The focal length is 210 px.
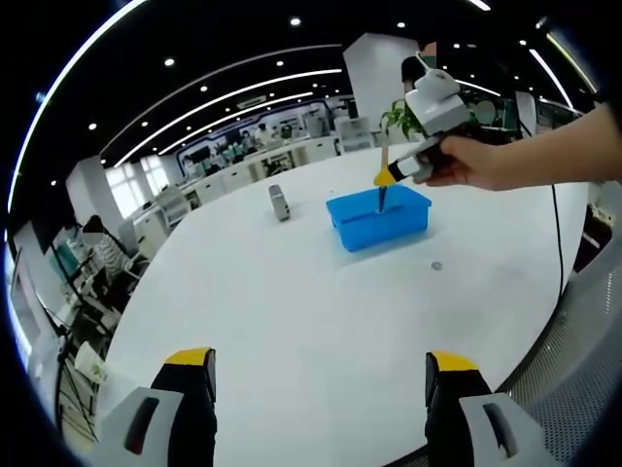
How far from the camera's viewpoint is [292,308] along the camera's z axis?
263 millimetres

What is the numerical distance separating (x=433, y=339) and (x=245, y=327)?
0.764 feet

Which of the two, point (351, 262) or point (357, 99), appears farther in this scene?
point (357, 99)

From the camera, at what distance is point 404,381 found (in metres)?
0.152

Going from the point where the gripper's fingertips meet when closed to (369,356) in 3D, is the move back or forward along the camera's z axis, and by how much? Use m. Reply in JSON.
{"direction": "forward", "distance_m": 0.069}

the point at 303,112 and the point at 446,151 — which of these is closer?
the point at 446,151

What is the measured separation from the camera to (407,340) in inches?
7.38

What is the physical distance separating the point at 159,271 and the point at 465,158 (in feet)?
2.372

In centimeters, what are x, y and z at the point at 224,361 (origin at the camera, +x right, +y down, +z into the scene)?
(-12.2, 13.6, 21.0)

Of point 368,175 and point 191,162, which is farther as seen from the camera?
point 191,162

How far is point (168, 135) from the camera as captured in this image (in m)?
3.831

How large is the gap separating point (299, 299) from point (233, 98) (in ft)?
19.459

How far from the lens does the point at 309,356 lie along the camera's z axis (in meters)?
0.200

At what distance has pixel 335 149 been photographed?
265.6cm

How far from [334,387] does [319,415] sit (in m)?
0.033

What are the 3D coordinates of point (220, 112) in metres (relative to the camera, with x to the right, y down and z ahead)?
(-2.747, -3.811, 4.074)

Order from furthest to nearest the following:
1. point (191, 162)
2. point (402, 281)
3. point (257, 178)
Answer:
1. point (191, 162)
2. point (257, 178)
3. point (402, 281)

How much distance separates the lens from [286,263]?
0.349m

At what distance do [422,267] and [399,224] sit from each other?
0.086 metres

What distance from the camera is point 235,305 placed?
289 millimetres

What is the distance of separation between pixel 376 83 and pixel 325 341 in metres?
3.861

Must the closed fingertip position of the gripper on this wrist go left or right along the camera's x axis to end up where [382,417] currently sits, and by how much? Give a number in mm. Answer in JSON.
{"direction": "right", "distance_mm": 49}

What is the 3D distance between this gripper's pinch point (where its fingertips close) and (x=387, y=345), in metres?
0.105

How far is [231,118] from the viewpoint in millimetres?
4255

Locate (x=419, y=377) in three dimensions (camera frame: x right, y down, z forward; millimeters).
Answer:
(92, 116, 151)

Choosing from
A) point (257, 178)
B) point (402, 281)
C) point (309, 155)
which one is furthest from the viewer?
point (257, 178)

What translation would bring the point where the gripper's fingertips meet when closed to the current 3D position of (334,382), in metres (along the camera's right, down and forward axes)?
(0.009, 0.067, 0.054)
